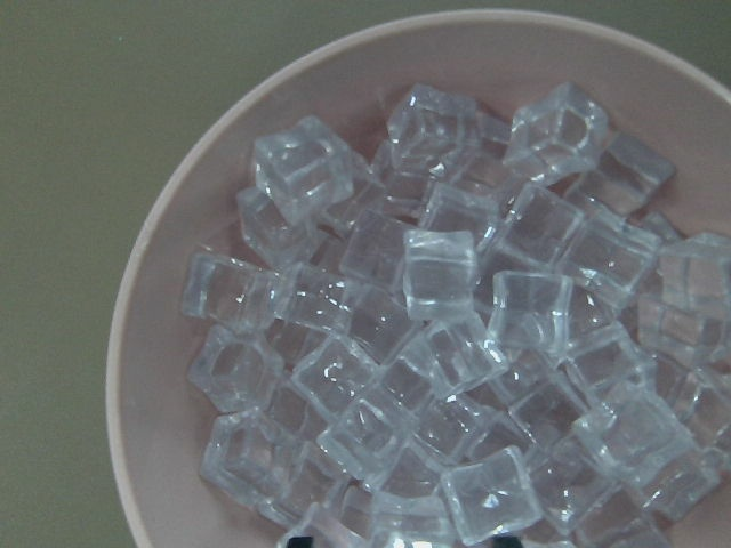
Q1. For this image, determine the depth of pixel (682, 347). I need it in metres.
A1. ~0.170 m.

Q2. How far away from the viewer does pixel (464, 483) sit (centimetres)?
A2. ~16.0 cm.

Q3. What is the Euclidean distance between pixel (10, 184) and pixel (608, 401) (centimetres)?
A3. ~26.5 cm.

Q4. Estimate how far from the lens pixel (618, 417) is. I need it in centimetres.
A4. ~16.7 cm.

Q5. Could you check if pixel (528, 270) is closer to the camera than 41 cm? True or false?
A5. True.

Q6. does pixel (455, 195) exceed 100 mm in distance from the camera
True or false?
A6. True.

